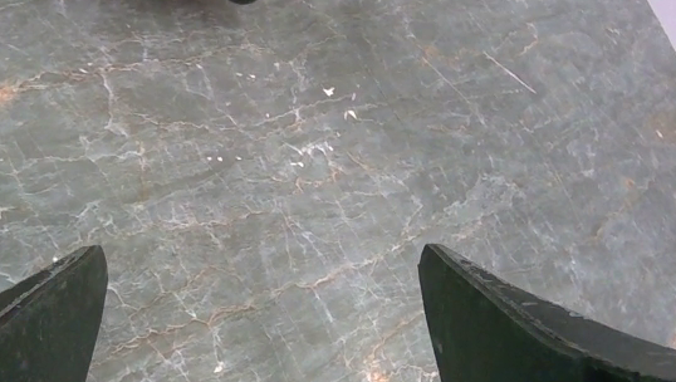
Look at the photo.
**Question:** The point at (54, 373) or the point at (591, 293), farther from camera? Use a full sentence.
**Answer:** Between the point at (54, 373) and the point at (591, 293), the object deeper in the scene is the point at (591, 293).

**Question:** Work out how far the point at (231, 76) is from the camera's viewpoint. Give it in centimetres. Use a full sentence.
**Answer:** The range from the camera to the point at (231, 76) is 38 centimetres.

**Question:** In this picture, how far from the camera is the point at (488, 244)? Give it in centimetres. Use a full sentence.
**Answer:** The point at (488, 244) appears at a camera distance of 45 centimetres.

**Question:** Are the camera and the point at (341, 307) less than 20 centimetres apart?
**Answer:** no

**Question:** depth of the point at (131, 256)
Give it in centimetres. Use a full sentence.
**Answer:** The scene depth at the point at (131, 256) is 29 centimetres.

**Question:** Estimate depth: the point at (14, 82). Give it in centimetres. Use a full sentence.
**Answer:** From the lens, the point at (14, 82) is about 30 centimetres away.

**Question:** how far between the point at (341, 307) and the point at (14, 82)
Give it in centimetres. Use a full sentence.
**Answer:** A straight line from the point at (341, 307) to the point at (14, 82) would be 24 centimetres long.

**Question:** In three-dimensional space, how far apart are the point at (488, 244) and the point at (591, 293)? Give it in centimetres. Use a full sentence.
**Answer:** The point at (488, 244) and the point at (591, 293) are 11 centimetres apart.

